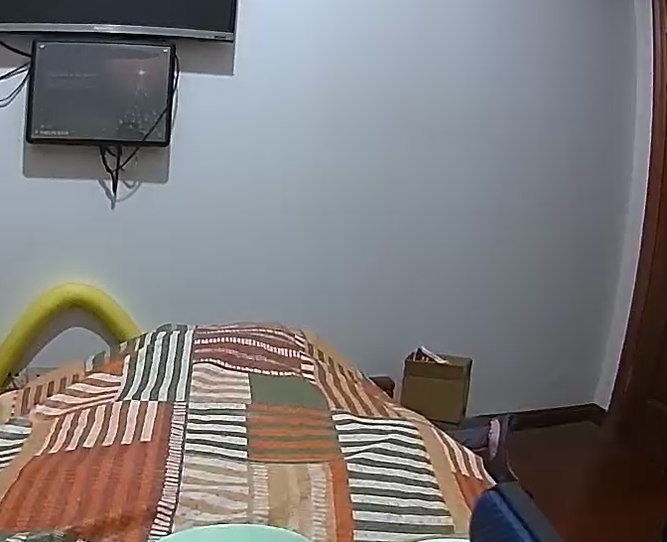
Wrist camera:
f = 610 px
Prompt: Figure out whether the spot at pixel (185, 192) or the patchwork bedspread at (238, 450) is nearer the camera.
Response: the patchwork bedspread at (238, 450)

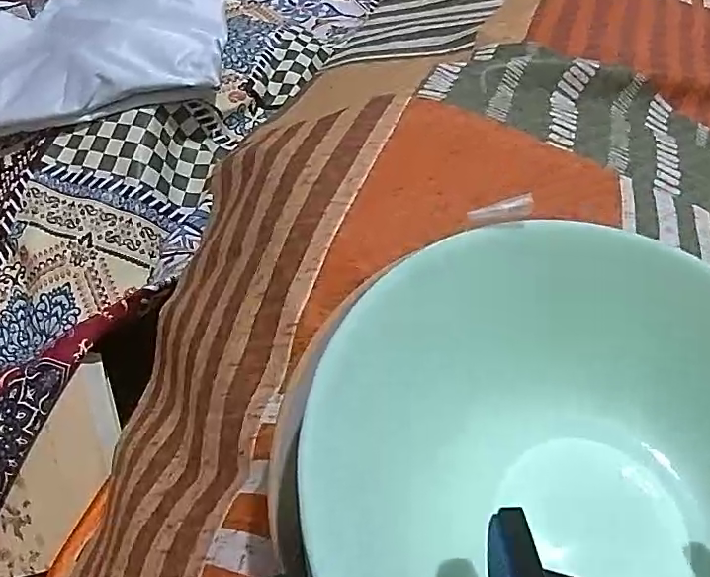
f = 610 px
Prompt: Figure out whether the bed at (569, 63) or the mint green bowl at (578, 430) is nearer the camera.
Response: the mint green bowl

